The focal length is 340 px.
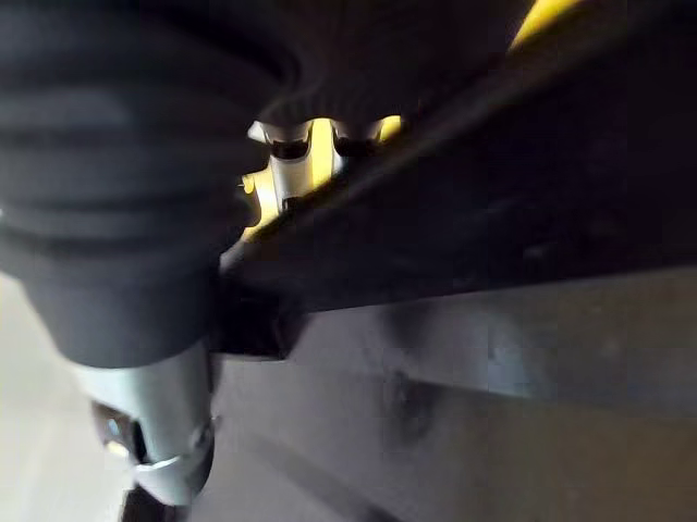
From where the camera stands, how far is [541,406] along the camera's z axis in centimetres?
7.9

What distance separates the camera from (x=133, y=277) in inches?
2.52

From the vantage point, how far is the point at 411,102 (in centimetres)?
8.1

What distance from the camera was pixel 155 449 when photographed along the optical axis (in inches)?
3.55

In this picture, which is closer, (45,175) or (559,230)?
(45,175)

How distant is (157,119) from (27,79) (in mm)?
14

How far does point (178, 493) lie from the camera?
110mm

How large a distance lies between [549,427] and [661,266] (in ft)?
0.132

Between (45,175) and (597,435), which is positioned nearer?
(45,175)

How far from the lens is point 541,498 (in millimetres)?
78

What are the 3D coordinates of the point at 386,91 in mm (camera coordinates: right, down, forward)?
(12, -41, 76)

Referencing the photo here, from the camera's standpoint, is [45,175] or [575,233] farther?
[575,233]

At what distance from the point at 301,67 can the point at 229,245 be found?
0.120 ft

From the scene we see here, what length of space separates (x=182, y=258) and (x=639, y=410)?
92mm

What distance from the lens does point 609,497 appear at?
6.8 cm

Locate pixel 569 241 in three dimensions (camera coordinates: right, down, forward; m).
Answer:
(0.052, -0.008, 0.075)

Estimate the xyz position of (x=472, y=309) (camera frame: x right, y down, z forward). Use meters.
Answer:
(0.043, 0.010, 0.106)

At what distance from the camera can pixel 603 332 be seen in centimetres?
7.0

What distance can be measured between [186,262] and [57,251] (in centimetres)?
2.0

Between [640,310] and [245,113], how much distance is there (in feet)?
0.267

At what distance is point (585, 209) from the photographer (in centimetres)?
6.9
